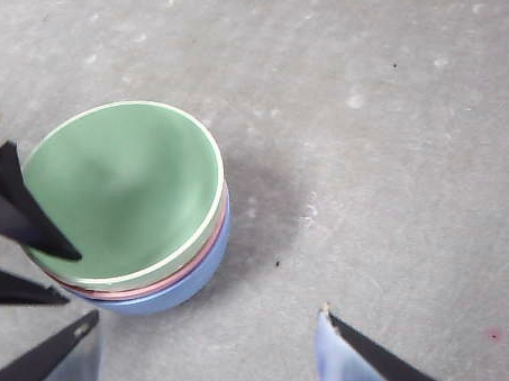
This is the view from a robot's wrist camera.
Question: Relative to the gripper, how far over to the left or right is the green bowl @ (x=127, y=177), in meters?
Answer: Left: 0.066 m.

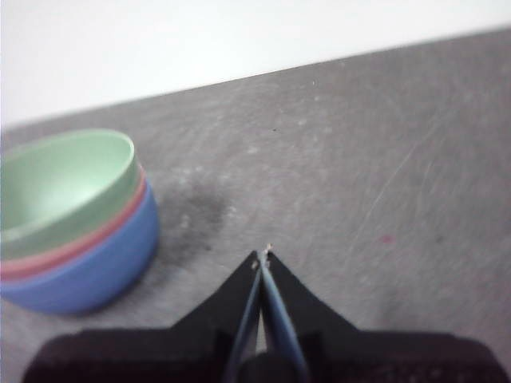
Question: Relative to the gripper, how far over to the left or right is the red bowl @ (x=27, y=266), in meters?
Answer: Left: 0.155 m.

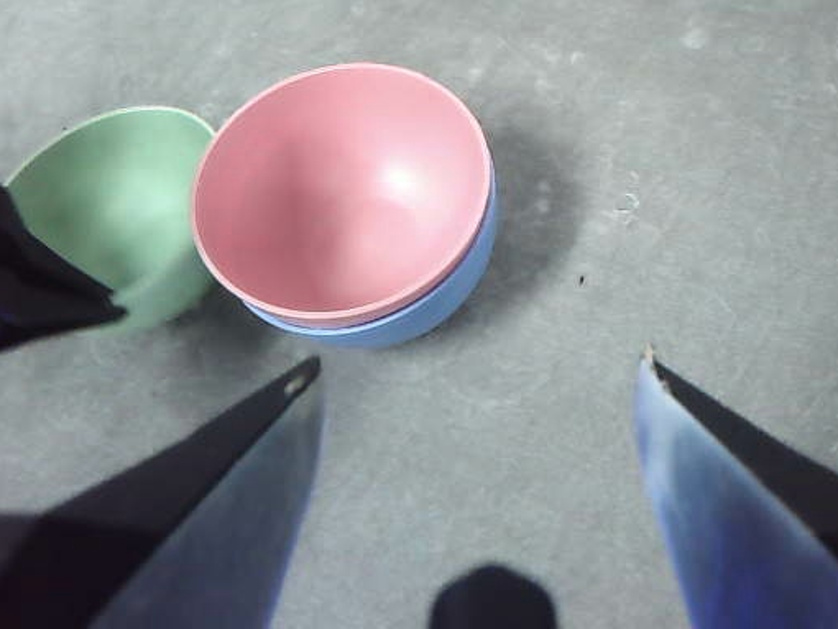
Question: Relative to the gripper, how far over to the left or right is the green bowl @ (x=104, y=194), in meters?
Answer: Left: 0.235 m.

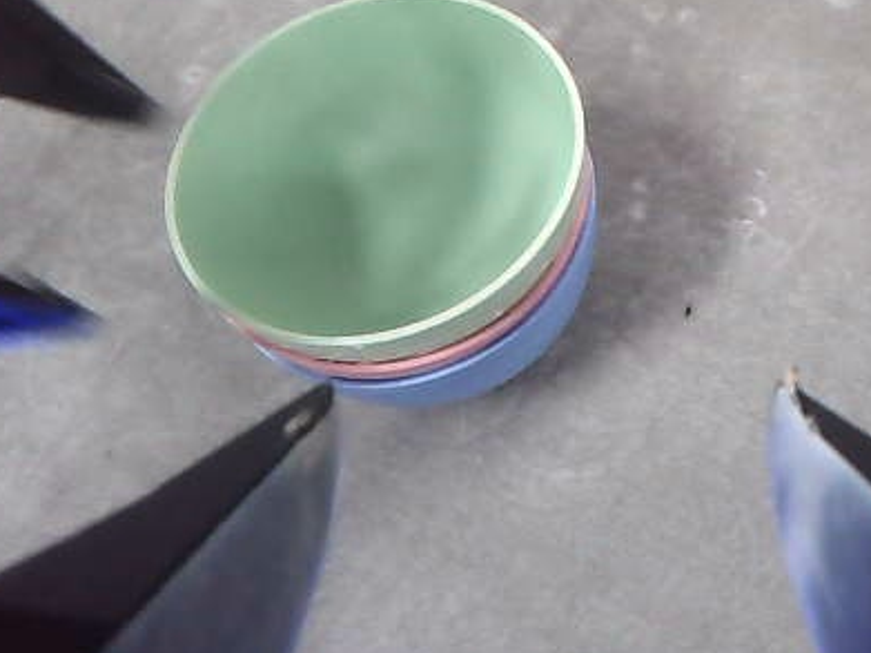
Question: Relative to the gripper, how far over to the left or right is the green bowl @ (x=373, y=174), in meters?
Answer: Left: 0.081 m.

